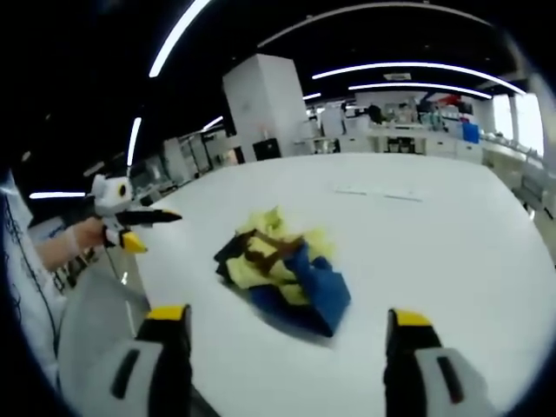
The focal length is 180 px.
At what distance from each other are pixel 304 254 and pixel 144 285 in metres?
0.437

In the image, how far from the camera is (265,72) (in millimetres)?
2177

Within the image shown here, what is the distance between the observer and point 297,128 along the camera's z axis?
271.1 cm

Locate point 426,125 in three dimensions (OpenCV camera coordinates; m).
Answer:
(3.962, -2.763, 3.464)

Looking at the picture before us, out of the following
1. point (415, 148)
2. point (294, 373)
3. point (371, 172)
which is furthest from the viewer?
point (415, 148)

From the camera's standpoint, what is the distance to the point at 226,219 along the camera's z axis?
0.576 meters

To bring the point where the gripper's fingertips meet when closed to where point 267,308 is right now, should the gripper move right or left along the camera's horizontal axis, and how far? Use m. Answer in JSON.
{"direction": "left", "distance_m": 0.037}

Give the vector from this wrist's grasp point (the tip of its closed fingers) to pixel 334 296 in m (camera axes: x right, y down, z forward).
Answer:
(0.046, 0.030, 0.070)

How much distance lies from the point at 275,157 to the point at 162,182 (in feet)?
13.868

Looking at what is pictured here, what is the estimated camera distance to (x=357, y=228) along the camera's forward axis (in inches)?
14.36

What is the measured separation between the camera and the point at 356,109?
4.754 m

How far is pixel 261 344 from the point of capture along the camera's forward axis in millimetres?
198

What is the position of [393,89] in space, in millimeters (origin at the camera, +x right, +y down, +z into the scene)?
(3519, -4403, 4058)

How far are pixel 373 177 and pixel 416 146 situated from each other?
417.4 cm

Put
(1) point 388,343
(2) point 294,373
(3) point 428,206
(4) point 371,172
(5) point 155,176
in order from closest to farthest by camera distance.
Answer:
(1) point 388,343 → (2) point 294,373 → (3) point 428,206 → (4) point 371,172 → (5) point 155,176

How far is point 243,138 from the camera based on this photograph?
3116 mm

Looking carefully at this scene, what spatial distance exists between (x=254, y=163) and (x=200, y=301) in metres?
1.310

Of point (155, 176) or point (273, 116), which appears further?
point (155, 176)

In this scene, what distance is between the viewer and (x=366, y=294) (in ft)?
0.740

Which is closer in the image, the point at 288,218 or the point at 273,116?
the point at 288,218

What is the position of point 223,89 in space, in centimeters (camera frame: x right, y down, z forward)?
(-122.0, -264.1, 273.4)

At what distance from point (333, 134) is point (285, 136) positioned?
0.825 meters

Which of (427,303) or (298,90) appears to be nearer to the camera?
(427,303)

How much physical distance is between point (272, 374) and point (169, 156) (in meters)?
6.454

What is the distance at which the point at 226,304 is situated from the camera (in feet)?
0.887

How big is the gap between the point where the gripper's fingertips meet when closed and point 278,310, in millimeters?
112

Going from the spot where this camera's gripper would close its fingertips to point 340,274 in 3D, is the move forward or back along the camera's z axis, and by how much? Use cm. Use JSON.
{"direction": "forward", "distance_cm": 8.8}
